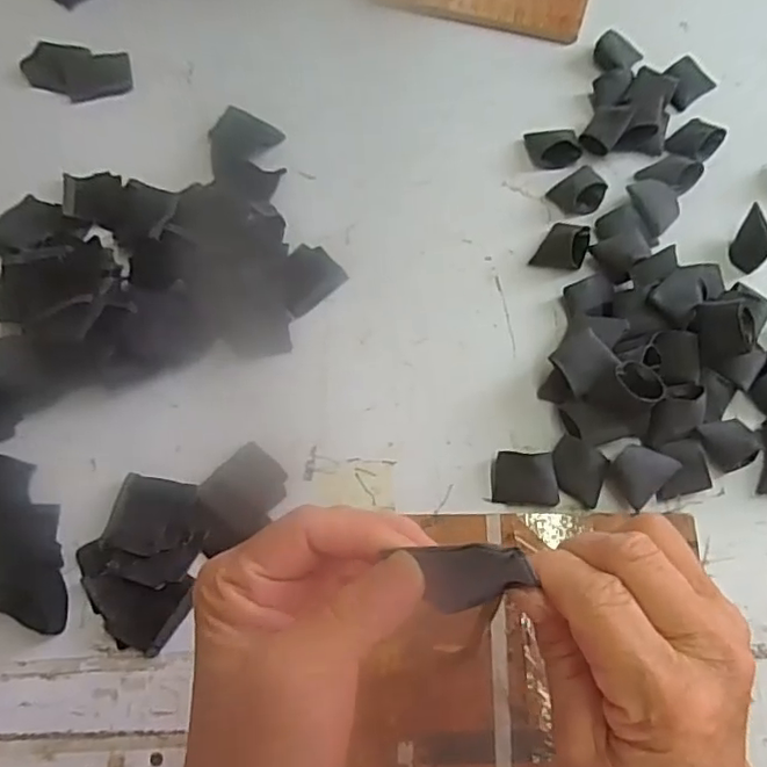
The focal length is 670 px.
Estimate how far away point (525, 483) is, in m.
0.449
